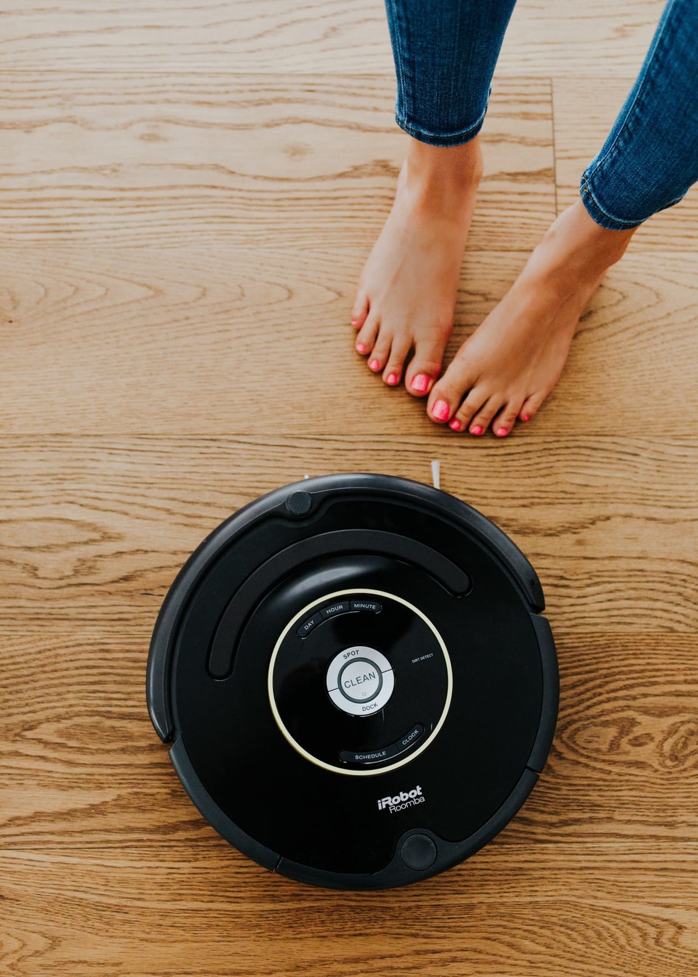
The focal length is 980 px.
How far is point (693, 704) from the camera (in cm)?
87.5
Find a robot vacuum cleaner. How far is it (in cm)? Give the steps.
Position in the image: (356, 680)
Edge pixels: (312, 481), (397, 885)
Apparent span = sqrt((397 - 312)^2 + (885 - 481)^2) = 413 px
True span: about 34.0 cm
Depth = focal length * true span / apparent span = 980 * 34.0 / 413 = 80.7 cm
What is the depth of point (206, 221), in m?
0.948
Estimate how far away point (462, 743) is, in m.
0.800
